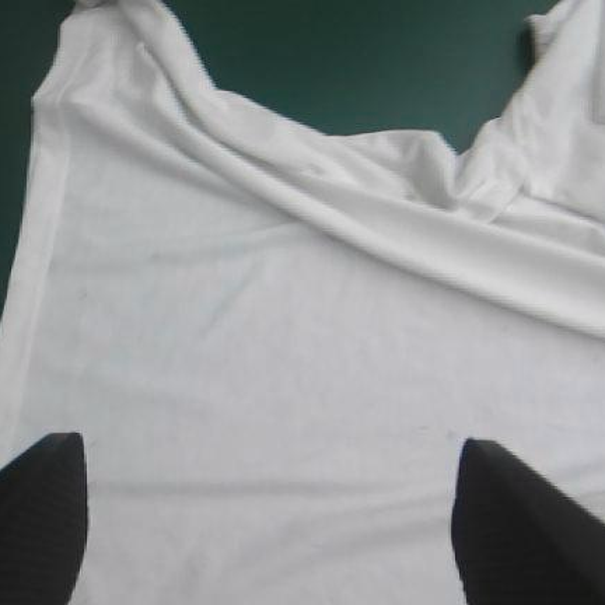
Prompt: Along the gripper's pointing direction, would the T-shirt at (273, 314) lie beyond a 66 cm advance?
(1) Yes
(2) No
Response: 2

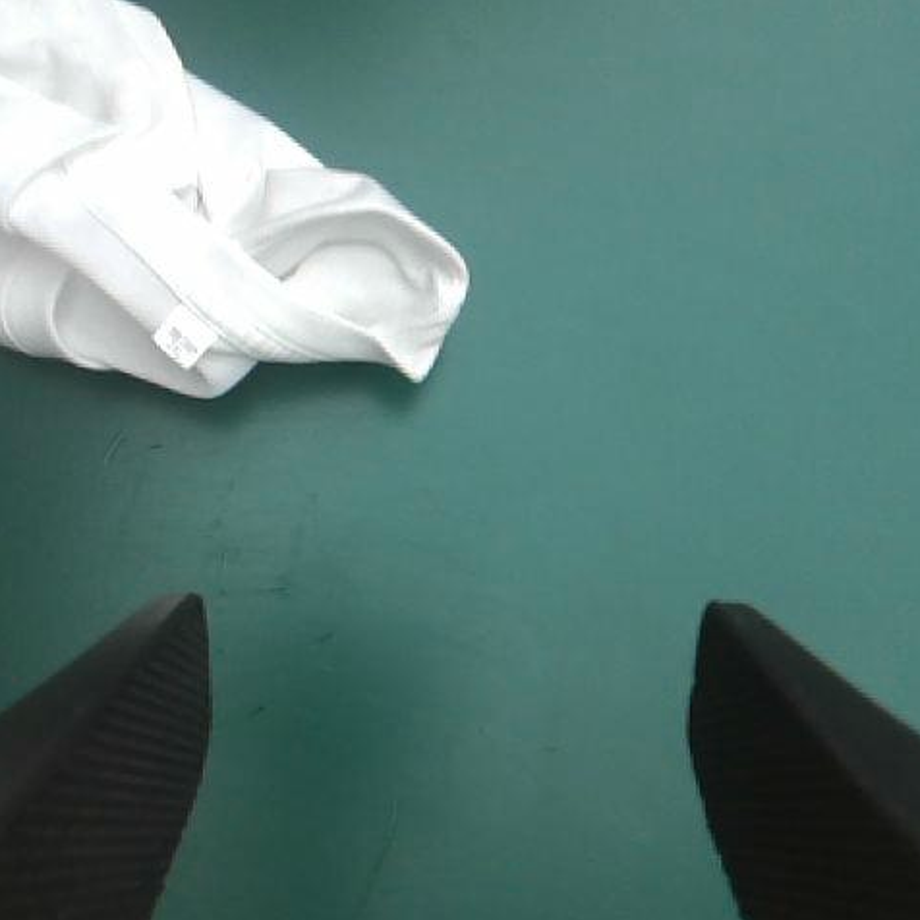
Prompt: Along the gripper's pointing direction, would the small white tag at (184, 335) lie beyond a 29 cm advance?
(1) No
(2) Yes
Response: 1

